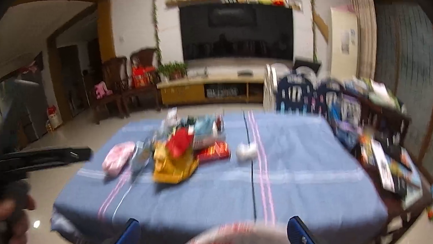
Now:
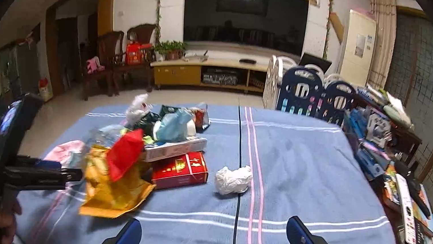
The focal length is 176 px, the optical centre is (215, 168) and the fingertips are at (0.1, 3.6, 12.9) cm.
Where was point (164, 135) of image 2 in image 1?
[200, 132]
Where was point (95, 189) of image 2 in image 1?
[163, 164]
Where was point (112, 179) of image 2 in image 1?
[173, 157]
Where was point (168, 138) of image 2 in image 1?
[203, 134]
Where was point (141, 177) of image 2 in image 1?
[191, 155]
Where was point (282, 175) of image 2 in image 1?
[278, 149]
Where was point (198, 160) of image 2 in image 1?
[222, 146]
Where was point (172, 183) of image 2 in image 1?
[208, 159]
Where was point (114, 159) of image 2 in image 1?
[175, 145]
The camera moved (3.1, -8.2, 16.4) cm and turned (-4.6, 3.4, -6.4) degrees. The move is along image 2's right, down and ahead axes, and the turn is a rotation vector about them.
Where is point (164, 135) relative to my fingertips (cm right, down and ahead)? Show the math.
In image 1: (200, 132)
Lens distortion: too large to triangulate
Depth: about 28.6 cm
Right of the camera: about -8.7 cm
Down from the camera: about -5.7 cm
From the fingertips = (right, down, depth) - fingertips = (-8.7, -5.7, 28.6) - (0.1, 3.6, 12.9) = (-8.8, -9.3, 15.7) cm
Between the fingers? no
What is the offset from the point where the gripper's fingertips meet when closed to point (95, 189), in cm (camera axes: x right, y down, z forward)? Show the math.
In image 1: (163, 164)
Lens distortion: too large to triangulate
Depth: about 19.7 cm
Right of the camera: about -16.2 cm
Down from the camera: about 2.9 cm
From the fingertips = (right, down, depth) - fingertips = (-16.2, 2.9, 19.7) - (0.1, 3.6, 12.9) = (-16.3, -0.7, 6.8) cm
Between the fingers? no
